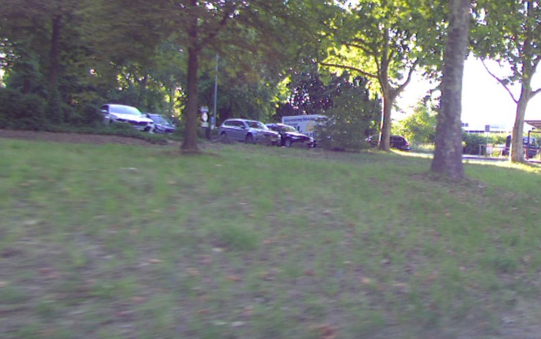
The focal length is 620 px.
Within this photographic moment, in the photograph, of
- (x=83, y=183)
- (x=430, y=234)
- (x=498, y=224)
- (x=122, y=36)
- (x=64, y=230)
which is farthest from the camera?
(x=122, y=36)

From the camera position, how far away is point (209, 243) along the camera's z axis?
6.01 meters

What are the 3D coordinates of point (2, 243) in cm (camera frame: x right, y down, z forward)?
(-205, 55, 519)

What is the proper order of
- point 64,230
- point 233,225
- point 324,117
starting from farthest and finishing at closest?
point 324,117 > point 233,225 > point 64,230

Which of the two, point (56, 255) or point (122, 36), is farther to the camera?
point (122, 36)

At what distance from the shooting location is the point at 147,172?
798cm

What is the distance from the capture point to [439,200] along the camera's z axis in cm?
935

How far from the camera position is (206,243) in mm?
5981

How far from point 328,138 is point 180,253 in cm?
2946

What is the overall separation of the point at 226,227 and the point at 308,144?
30981 mm

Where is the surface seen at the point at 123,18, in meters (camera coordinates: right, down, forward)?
(-3.49, -3.50, 15.67)

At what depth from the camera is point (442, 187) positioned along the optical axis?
33.2ft

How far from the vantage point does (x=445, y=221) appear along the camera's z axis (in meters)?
7.88

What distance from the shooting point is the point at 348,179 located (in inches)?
384

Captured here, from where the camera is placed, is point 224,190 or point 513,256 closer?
point 513,256

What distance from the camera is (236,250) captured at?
5.83 meters

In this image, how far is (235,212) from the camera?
6997 millimetres

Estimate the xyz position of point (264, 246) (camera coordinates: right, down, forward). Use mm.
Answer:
(-42, 712, 6083)

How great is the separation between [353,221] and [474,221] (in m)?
1.98

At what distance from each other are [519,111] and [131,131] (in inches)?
756

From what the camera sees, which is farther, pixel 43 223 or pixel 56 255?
pixel 43 223

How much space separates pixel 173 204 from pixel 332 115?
29438mm

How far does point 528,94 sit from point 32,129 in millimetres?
23162
